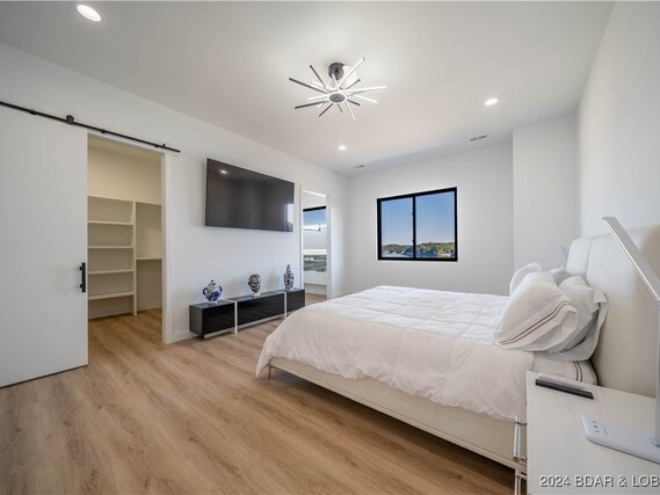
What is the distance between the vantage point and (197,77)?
2.64 metres

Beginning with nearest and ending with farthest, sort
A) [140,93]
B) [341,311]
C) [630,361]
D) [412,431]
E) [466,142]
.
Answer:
[630,361]
[412,431]
[341,311]
[140,93]
[466,142]

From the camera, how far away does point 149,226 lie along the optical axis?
4.96m

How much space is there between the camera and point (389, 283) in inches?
221

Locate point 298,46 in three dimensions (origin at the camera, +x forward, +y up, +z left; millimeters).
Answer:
(2222, 1704, 264)

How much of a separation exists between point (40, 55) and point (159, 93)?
2.93 feet

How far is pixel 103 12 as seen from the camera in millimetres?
1926

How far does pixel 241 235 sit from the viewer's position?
4.11 metres

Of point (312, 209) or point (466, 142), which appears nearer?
point (466, 142)

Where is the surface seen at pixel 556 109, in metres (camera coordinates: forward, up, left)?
(3.19, 1.71, -2.81)

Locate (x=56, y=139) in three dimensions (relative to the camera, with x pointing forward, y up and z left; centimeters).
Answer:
(248, 101, 255)

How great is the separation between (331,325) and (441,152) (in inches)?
160

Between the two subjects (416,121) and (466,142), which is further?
(466,142)

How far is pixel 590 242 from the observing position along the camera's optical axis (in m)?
1.72

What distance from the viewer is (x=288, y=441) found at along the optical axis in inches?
63.7

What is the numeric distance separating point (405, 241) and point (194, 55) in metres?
4.52

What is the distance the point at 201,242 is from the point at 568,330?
3782mm

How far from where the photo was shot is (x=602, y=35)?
2048 mm

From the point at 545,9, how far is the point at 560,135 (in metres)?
2.17

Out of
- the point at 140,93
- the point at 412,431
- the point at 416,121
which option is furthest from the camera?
the point at 416,121

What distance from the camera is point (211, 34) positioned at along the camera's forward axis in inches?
83.1

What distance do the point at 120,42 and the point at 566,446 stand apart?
11.8ft

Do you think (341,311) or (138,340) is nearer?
(341,311)
